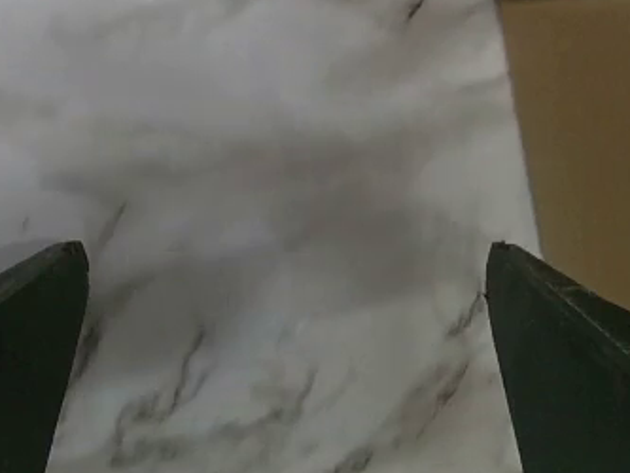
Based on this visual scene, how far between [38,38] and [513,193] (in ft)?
0.417

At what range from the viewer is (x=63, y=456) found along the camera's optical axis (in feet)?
0.542

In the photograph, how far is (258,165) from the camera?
168mm

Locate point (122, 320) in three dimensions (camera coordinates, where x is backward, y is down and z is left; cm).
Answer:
(-16.4, 1.8, 4.2)

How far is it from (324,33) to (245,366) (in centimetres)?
8.0

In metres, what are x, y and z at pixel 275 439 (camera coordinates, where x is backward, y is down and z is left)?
(-0.188, 0.050, 0.010)

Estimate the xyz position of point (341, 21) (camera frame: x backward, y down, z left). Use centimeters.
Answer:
(-16.8, -5.0, -0.6)

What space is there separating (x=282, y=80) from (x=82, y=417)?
3.40 inches

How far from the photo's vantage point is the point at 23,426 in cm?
12.2

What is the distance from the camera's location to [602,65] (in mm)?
155

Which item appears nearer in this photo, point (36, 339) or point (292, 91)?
point (36, 339)

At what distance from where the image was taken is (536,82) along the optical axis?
182mm

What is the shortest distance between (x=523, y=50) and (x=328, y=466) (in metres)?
0.117

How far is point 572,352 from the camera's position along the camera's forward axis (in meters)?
0.104

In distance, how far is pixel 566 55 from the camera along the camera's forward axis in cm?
16.6

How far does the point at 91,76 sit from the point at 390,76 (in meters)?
0.071

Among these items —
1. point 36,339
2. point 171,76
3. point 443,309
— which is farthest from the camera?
point 443,309

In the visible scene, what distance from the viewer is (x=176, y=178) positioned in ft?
0.528

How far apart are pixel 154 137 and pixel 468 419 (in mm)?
121

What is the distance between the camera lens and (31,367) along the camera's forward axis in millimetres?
124

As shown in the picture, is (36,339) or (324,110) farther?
(324,110)

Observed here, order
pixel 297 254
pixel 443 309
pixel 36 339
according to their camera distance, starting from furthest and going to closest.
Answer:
pixel 443 309 > pixel 297 254 > pixel 36 339

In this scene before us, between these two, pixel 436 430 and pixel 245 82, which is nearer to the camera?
pixel 245 82
